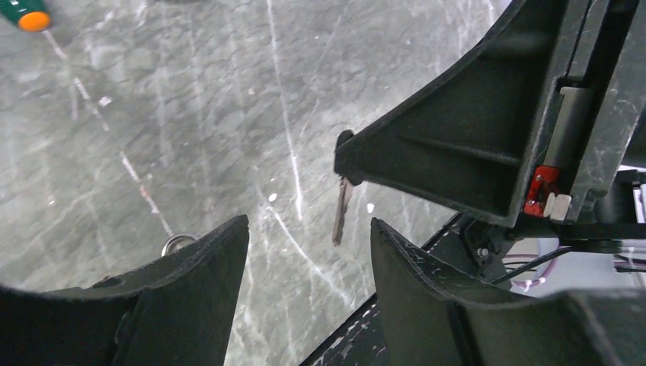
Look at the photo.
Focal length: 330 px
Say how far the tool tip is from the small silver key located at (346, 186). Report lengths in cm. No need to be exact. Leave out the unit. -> 3
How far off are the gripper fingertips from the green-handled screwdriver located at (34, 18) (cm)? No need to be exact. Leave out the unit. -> 22
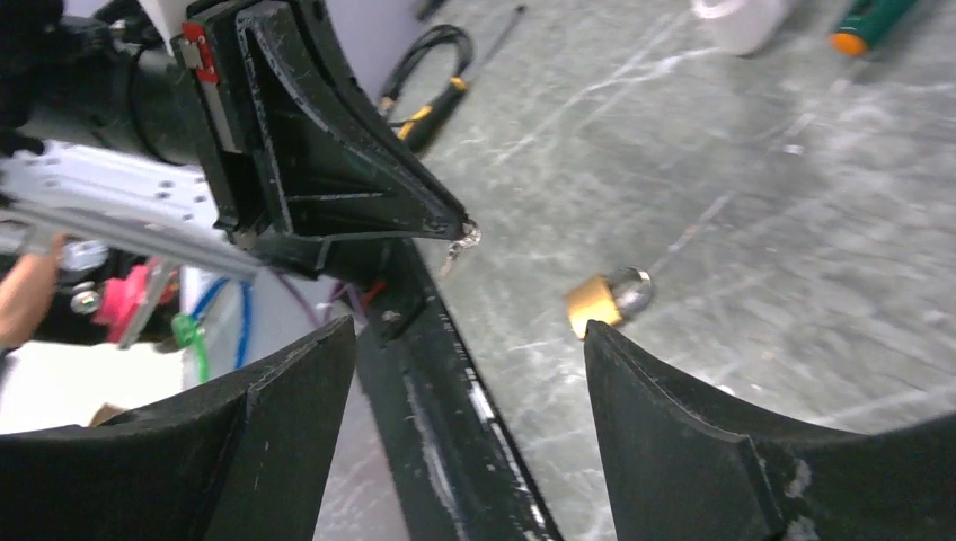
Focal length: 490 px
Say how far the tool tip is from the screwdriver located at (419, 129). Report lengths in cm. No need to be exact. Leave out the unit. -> 42
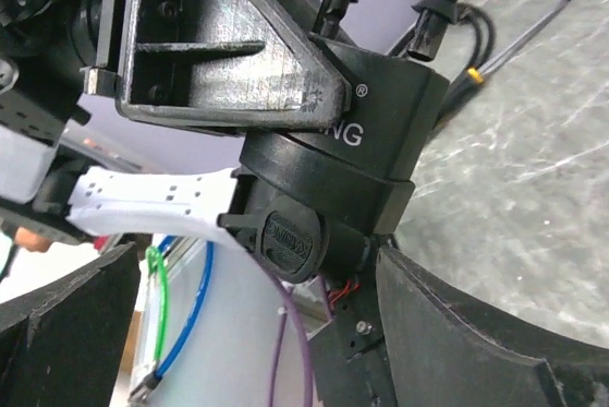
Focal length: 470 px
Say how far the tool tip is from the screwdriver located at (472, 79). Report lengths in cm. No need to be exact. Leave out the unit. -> 37
